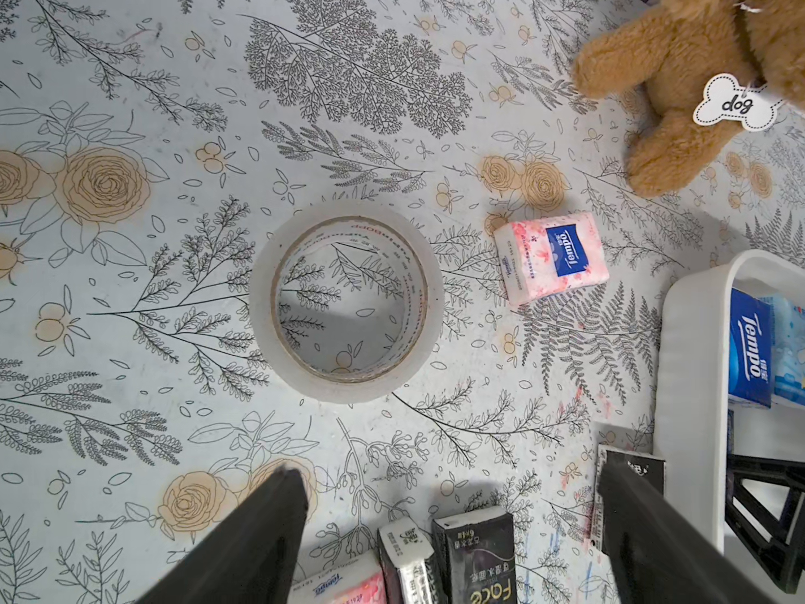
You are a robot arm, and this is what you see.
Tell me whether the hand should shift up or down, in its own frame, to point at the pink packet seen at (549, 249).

Down.

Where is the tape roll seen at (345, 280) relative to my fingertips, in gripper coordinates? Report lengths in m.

Left: 0.062 metres, down: 0.027 metres, forward: 0.147 metres.

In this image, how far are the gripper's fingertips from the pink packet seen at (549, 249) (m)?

0.192 metres.

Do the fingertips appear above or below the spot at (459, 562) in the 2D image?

Above.

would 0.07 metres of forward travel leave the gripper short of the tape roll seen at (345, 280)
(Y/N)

Y.

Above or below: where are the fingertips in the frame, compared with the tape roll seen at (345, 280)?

Below.

